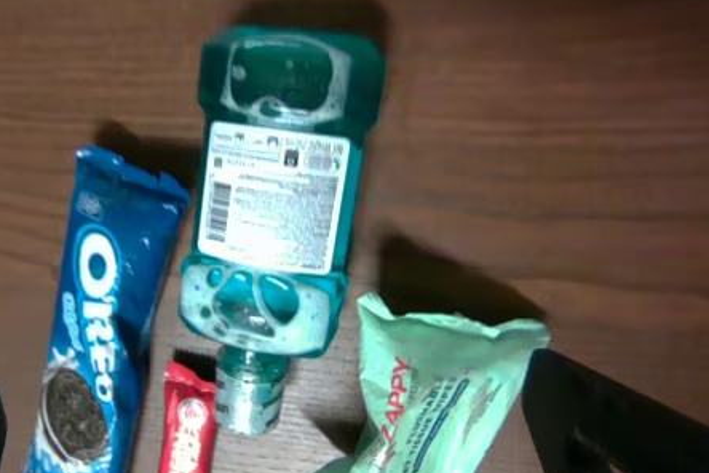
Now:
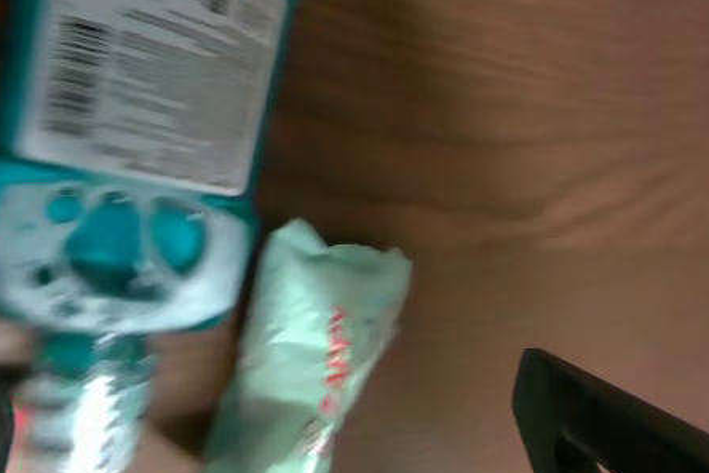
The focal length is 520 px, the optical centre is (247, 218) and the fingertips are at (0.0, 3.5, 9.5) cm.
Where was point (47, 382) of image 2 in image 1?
[220, 369]
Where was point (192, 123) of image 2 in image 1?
[283, 232]
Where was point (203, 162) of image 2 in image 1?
[293, 254]
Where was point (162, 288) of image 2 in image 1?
[268, 327]
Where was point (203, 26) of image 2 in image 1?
[283, 176]
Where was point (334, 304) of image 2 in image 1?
[396, 358]
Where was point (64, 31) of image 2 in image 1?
[212, 189]
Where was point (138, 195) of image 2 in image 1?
[252, 273]
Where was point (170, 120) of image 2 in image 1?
[268, 231]
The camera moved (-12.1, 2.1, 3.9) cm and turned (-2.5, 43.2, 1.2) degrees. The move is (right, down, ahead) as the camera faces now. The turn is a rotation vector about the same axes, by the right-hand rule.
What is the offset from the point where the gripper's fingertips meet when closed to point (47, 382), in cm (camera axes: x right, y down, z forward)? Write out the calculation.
Same point in image 1: (220, 369)
Lens distortion: small
With the camera's turn undone = (220, 369) rotated by (2.5, -43.2, -1.2) degrees = (-284, 409)
Parallax in x = -284 - 47 = -331 px
Pixels from centre = -284 - 247 = -531 px
Depth = (focal length × move right - pixels from centre × move ahead) / parallax = (520 × (-12.1) - (-531) × 3.9) / (-331) = (-6292 - (-2070.9)) / (-331) = -4221.1 / (-331) = 12.8 cm
Right of the camera = (x - centre x) × depth / focal length = (47 - 247) × 12.8 / 520 = -4.9 cm
Down from the camera = (y - centre y) × depth / focal length = (382 - 218) × 12.8 / 520 = 4.0 cm
Offset = (right, down, depth) - fingertips = (-4.9, 4.0, 12.8) - (0.0, 3.5, 9.5) = (-4.9, 0.5, 3.3) cm
Would closing now pinch that exact spot? no
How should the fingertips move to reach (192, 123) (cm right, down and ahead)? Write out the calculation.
Same point in image 1: (283, 232)
Lens distortion: small
With the camera's turn undone = (283, 232) rotated by (2.5, -43.2, -1.2) degrees = (-178, 213)
Parallax in x = -178 - 192 = -370 px
Pixels from centre = -178 - 247 = -425 px
Depth = (focal length × move right - pixels from centre × move ahead) / parallax = (520 × (-12.1) - (-425) × 3.9) / (-370) = (-6292 - (-1657.5)) / (-370) = -4634.5 / (-370) = 12.5 cm
Right of the camera = (x - centre x) × depth / focal length = (192 - 247) × 12.5 / 520 = -1.3 cm
Down from the camera = (y - centre y) × depth / focal length = (123 - 218) × 12.5 / 520 = -2.3 cm
Offset = (right, down, depth) - fingertips = (-1.3, -2.3, 12.5) - (0.0, 3.5, 9.5) = (-1.3, -5.8, 3.0) cm
Would closing now pinch that exact spot? no
